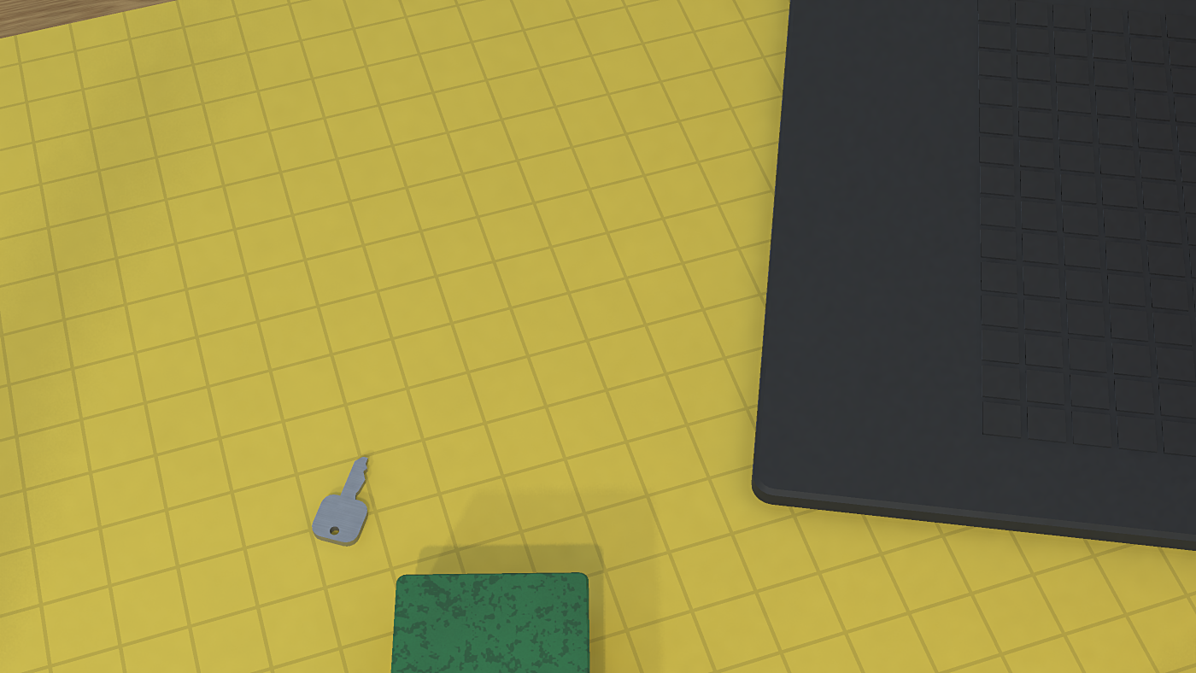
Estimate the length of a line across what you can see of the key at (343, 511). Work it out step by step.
Real size: about 4.1 cm
Opposite edges: (331, 542), (365, 457)
Apparent size = sqrt((365 - 331)^2 + (542 - 457)^2) = 92 px
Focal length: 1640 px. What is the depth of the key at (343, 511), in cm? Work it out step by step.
Distance from the camera = focal length * real size / apparent size = 1640 * 4.1 / 92 = 73.1 cm
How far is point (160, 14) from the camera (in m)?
0.853
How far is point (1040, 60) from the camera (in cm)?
82.0
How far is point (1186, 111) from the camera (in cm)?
80.1
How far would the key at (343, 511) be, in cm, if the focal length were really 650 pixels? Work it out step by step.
Distance from the camera = focal length * real size / apparent size = 650 * 4.1 / 92 = 29.0 cm
